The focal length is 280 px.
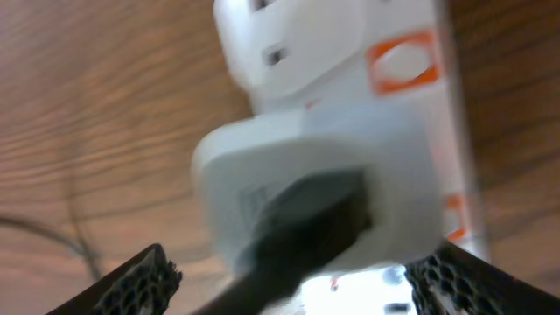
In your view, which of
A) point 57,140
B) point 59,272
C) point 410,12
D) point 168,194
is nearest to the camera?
point 410,12

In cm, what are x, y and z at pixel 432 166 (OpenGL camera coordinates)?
(3.5, -0.2, -6.4)

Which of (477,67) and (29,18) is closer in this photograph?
(477,67)

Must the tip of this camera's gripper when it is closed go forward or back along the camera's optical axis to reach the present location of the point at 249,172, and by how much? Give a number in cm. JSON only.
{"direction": "back", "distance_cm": 2.0}

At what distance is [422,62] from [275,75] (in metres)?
0.047

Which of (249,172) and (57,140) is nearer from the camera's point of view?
(249,172)

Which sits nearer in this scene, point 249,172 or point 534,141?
point 249,172

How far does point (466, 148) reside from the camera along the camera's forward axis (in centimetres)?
10.9

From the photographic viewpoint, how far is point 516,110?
0.334 ft

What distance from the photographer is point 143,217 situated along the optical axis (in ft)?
0.566

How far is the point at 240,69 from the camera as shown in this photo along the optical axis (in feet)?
0.331

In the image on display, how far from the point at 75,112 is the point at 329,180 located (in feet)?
0.579

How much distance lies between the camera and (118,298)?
6.3cm

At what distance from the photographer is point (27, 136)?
7.55 inches

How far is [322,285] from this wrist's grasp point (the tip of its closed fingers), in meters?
0.030

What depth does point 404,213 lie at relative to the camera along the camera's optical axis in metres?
0.065

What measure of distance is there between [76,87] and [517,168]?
0.224 metres

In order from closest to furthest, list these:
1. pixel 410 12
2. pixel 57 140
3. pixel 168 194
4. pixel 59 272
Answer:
pixel 410 12 < pixel 168 194 < pixel 57 140 < pixel 59 272

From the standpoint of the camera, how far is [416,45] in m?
0.088

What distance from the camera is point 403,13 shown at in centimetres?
8.7

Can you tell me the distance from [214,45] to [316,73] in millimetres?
64

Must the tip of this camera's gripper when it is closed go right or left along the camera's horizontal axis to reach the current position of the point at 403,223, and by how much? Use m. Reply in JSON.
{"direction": "right", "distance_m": 0.030}

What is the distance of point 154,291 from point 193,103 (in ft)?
0.304

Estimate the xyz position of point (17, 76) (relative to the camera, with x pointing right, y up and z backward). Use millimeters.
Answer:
(-168, 52, -182)

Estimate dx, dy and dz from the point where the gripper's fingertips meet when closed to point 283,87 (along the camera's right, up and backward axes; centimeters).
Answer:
(0.2, 5.9, -0.4)

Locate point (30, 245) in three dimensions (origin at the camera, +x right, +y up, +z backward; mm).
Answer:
(-191, -69, -217)

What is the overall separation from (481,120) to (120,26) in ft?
0.574
